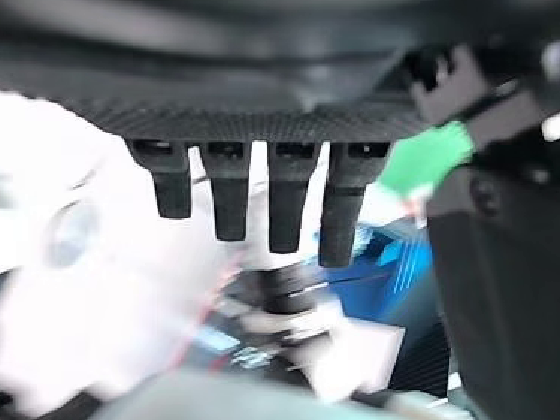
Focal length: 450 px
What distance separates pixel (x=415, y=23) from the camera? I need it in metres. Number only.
0.054
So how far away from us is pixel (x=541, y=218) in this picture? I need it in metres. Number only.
0.061
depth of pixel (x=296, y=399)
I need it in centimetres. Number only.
23.2
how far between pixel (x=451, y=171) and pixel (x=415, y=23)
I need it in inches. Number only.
1.1
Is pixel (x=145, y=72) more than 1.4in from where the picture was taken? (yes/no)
yes
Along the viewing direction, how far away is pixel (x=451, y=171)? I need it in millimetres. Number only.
75
